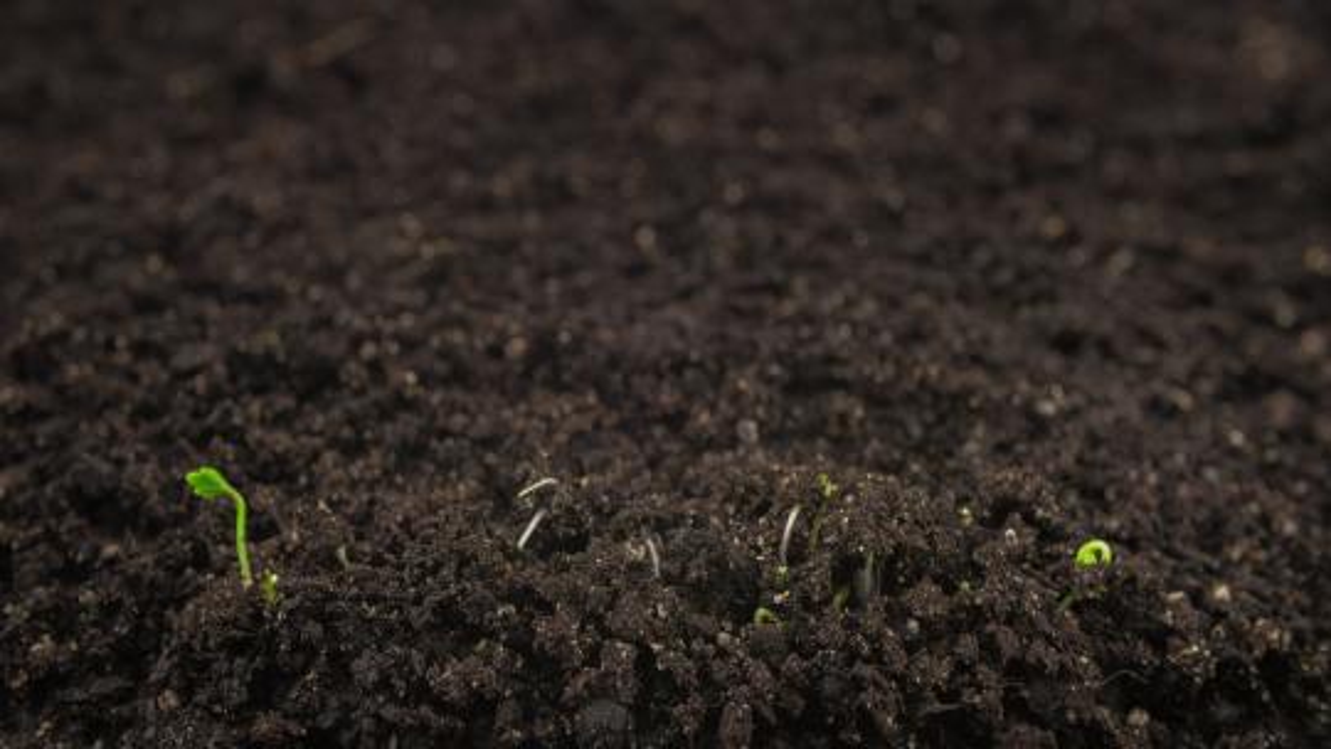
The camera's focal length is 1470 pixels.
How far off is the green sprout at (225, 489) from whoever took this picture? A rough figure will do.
24 cm or so.
